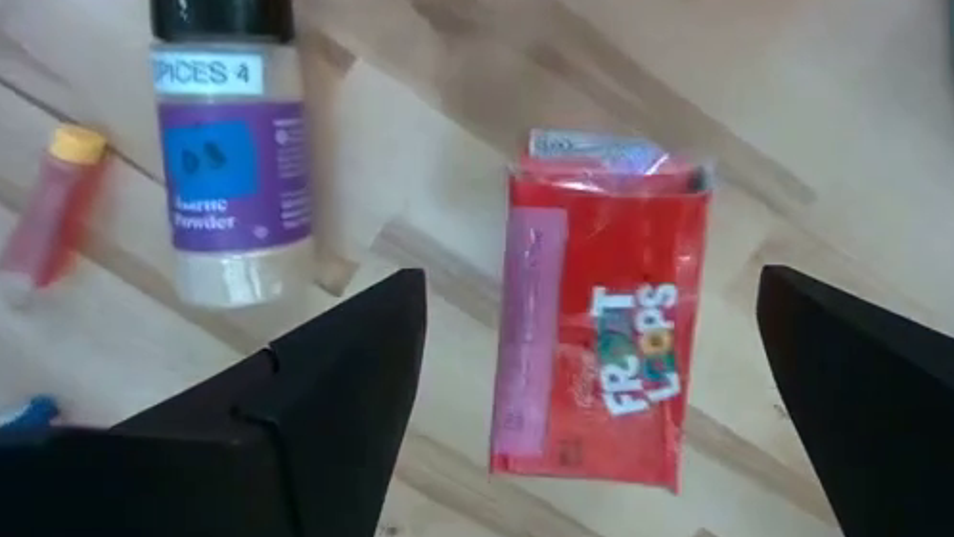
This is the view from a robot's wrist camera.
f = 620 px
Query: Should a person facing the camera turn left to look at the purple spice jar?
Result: No
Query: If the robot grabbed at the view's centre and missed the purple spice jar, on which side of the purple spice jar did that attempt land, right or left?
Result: Right
